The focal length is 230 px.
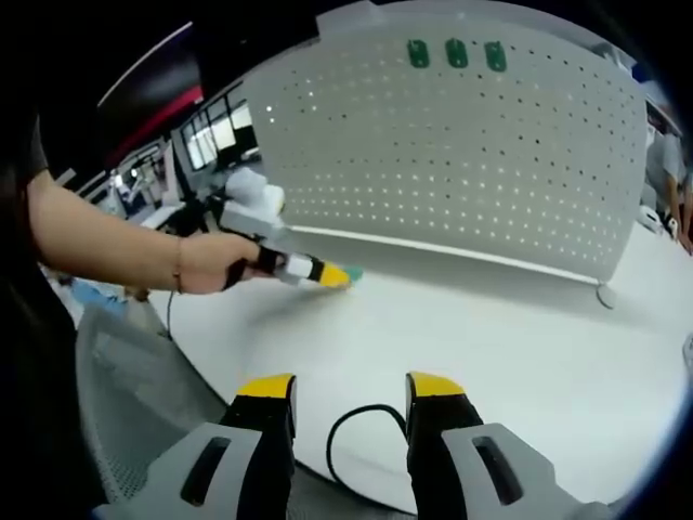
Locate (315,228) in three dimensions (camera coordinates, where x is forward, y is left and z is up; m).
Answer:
(0.487, 0.075, 0.086)

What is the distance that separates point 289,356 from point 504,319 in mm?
276

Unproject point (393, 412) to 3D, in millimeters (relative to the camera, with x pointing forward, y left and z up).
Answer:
(188, -42, -140)

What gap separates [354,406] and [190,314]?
0.340 metres

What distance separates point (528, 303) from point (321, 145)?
1.348 feet

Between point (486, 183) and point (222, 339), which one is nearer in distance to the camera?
point (486, 183)

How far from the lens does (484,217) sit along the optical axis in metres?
0.296

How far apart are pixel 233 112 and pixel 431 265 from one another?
5.407m

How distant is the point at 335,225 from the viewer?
45.7cm

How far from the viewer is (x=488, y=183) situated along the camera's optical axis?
26.3cm

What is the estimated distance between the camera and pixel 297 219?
49.7cm

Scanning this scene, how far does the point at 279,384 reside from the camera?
0.090m

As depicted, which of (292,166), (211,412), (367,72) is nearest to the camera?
(211,412)

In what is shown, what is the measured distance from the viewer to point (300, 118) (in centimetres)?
33.1

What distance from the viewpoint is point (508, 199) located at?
260 mm

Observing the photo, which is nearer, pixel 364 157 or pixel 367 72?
pixel 367 72

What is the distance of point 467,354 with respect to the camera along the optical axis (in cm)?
22.0
